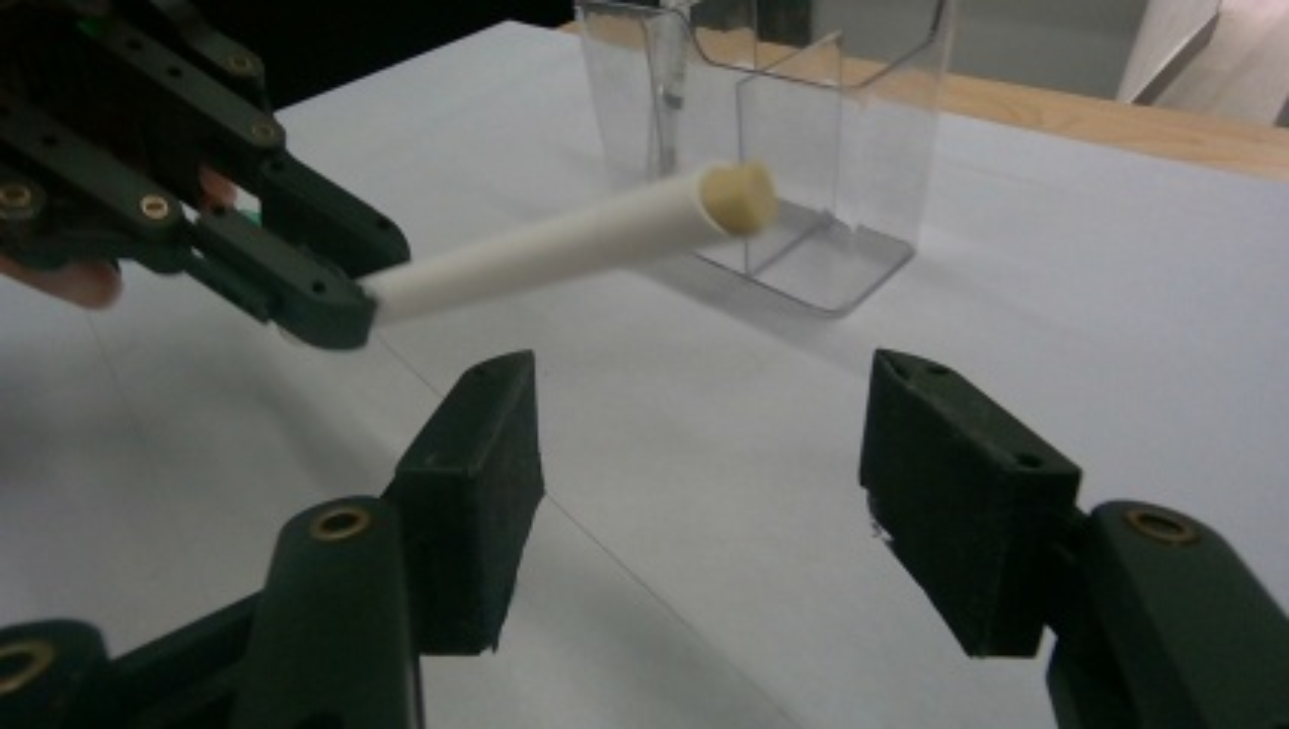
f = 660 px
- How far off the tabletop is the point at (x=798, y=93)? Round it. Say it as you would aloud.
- eight centimetres
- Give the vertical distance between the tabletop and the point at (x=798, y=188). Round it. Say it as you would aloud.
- five centimetres
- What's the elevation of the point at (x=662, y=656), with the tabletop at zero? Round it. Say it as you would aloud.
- zero centimetres
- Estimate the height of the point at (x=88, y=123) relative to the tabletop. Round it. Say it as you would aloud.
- twelve centimetres
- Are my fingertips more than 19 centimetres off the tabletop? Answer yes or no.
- no
